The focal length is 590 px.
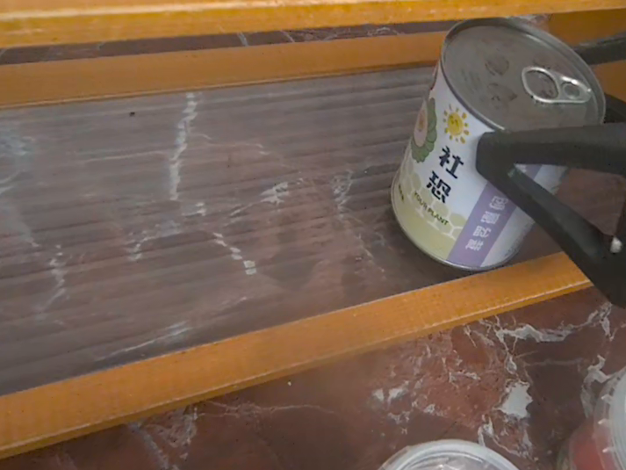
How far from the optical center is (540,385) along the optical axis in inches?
11.29

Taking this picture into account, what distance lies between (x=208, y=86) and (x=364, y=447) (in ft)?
0.703

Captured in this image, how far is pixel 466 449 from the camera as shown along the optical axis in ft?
0.645

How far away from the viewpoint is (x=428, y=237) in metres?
0.291

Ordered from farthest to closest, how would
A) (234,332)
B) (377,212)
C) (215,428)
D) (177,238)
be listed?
(377,212) → (177,238) → (234,332) → (215,428)

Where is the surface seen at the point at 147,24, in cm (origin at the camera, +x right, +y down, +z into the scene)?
(-3.9, -4.8, 15.6)

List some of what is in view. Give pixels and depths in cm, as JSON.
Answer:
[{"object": "can", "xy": [454, 182], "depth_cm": 26.6}]

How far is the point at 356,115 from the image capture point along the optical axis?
36.9cm

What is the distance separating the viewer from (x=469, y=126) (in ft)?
0.810

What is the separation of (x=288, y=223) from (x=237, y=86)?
95 millimetres

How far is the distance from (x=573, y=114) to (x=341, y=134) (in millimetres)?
146

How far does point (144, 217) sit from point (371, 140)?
0.138 m

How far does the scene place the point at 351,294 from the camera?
0.300 metres

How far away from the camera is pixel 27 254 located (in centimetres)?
29.0

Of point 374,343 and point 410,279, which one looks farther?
point 410,279

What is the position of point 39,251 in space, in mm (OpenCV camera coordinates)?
(-124, 9, 292)

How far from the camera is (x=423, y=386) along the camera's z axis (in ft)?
0.915

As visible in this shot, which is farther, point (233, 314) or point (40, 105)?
point (40, 105)
